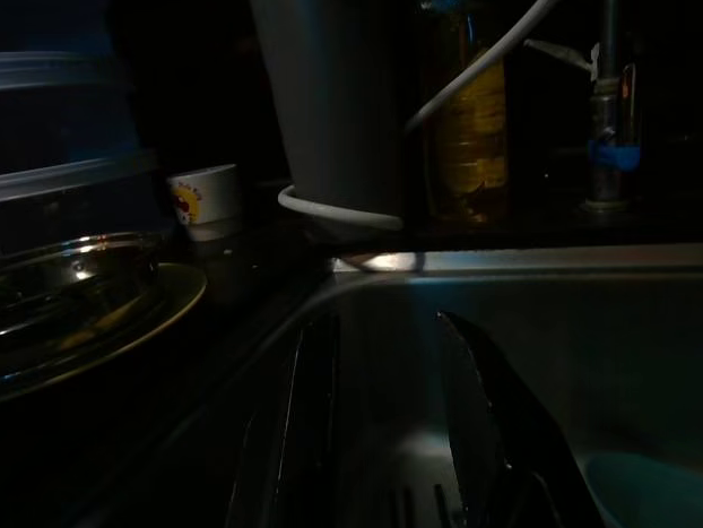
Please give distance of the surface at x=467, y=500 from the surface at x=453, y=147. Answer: 39 centimeters
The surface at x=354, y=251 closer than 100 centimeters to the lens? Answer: yes
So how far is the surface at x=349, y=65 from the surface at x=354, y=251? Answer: 17 centimeters
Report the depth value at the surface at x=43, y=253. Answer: 37 centimeters
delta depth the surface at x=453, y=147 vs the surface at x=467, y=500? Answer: 35 centimeters
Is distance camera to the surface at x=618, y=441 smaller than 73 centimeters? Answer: yes
